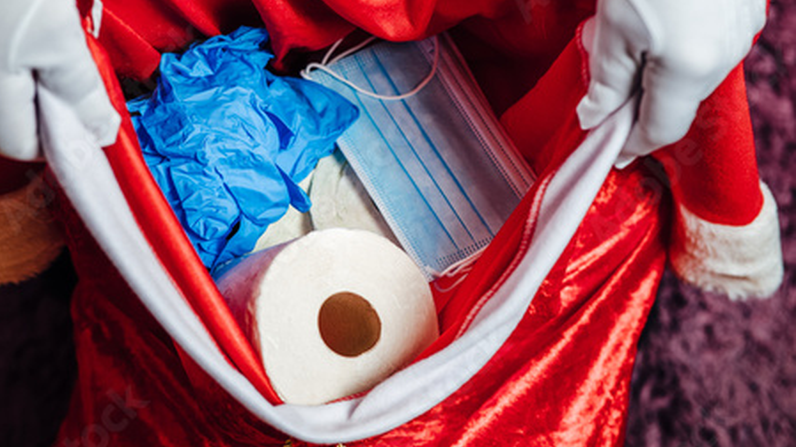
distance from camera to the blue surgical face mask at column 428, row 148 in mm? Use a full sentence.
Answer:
The blue surgical face mask at column 428, row 148 appears at a camera distance of 901 mm.
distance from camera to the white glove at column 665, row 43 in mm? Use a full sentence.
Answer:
The white glove at column 665, row 43 appears at a camera distance of 656 mm.
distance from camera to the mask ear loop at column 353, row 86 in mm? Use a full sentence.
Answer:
The mask ear loop at column 353, row 86 appears at a camera distance of 915 mm.
